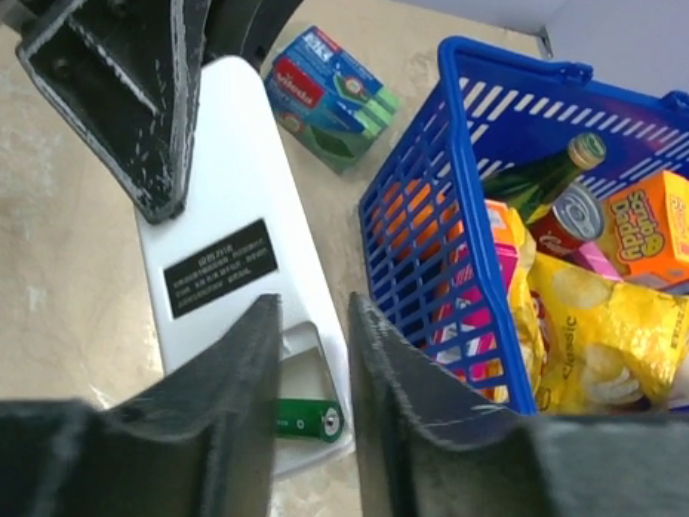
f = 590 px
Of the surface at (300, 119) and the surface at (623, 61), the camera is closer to the surface at (300, 119).
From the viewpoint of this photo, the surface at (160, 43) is 7.4 inches away.
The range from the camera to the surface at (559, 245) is 22.2 inches.
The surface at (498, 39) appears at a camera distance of 31.7 inches.
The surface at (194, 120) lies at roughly 7.2 inches from the camera.
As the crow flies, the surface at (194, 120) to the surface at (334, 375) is 3.7 inches.
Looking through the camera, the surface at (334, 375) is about 5.8 inches away.
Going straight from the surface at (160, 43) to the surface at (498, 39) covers 28.1 inches.
